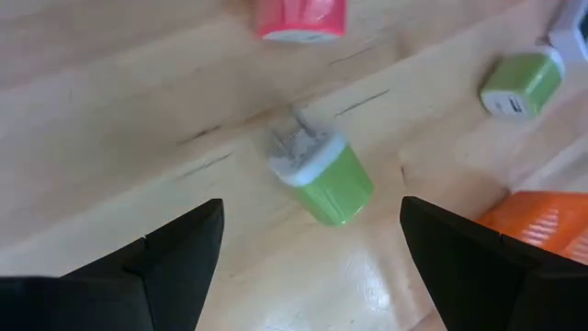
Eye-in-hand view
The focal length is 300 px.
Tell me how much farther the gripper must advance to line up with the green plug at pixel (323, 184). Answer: 16 mm
